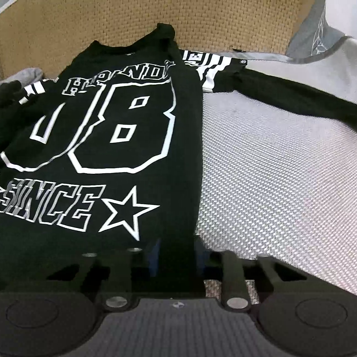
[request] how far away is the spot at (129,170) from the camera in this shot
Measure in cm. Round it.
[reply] 22 centimetres from the camera.
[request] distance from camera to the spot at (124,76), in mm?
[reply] Roughly 375 millimetres from the viewpoint.
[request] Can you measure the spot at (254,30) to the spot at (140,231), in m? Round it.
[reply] My estimate is 0.54 metres.
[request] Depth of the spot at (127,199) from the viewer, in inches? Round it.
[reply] The camera is 7 inches from the spot at (127,199).
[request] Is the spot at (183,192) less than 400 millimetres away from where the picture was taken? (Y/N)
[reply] Y
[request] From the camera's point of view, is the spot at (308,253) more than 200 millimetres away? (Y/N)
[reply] N
